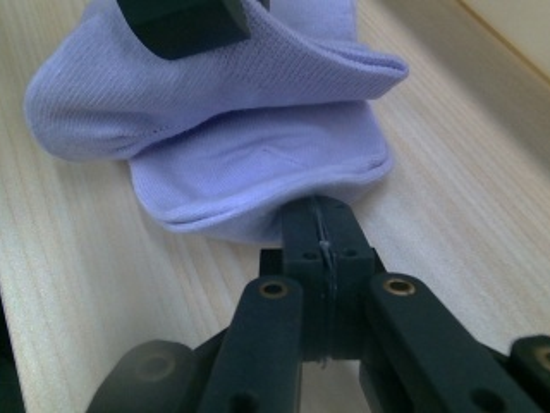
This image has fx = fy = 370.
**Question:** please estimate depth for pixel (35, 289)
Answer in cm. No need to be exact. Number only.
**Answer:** 12

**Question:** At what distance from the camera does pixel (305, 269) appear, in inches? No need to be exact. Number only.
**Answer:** 3

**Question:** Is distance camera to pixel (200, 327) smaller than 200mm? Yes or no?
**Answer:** yes

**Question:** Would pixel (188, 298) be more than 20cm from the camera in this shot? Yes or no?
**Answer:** no

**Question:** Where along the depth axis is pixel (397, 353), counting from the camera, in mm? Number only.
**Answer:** 57

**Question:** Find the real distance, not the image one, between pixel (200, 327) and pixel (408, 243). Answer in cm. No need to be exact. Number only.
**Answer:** 7

